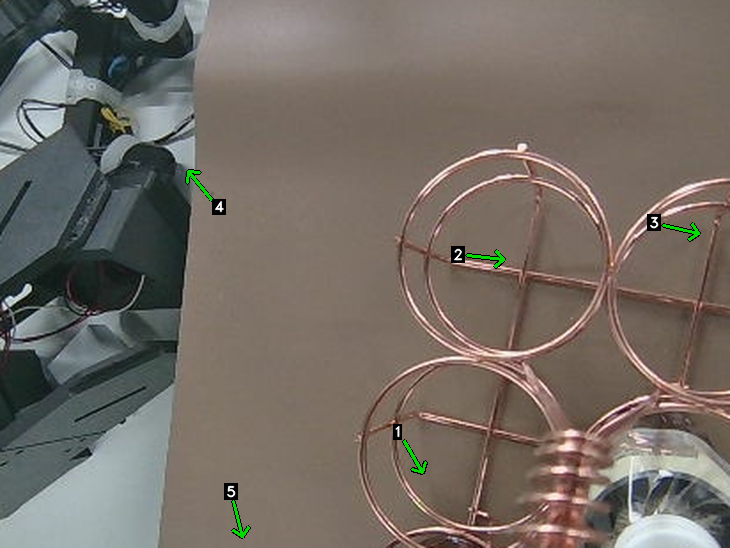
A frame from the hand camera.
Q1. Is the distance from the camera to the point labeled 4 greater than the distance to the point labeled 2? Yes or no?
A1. yes

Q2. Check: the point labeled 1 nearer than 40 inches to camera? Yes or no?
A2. yes

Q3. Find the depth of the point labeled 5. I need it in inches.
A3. 19.3

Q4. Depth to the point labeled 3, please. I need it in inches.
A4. 17.2

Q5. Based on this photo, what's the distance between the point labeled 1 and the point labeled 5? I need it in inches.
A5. 4.7

